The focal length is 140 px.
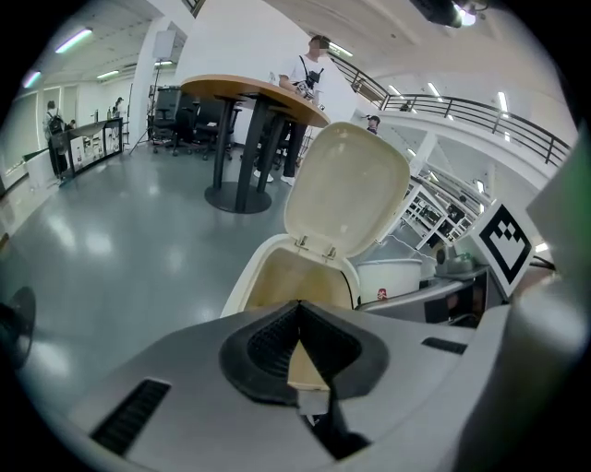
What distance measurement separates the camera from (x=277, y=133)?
0.936 m

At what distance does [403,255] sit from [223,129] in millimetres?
2118

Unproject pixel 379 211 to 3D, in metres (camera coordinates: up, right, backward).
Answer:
(0.046, 0.156, -0.238)

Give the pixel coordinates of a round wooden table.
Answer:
(248, 93)

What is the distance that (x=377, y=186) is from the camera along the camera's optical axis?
0.216 metres

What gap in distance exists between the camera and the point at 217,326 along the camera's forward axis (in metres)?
0.075

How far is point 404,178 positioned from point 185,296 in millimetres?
740

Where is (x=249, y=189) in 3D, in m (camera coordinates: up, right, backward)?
(0.433, -0.433, -1.219)

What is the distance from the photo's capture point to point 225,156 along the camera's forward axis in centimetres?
180.2

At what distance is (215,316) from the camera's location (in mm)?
434

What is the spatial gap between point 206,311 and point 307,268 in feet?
1.426

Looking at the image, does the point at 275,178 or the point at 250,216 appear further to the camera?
the point at 275,178

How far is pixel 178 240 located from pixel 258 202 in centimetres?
65.8

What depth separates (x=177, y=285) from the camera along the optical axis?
1.476ft

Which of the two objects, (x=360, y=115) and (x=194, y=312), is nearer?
(x=194, y=312)

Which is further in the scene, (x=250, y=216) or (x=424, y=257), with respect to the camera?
(x=424, y=257)

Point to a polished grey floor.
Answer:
(101,248)

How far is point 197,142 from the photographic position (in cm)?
175.8

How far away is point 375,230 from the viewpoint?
25.0 cm
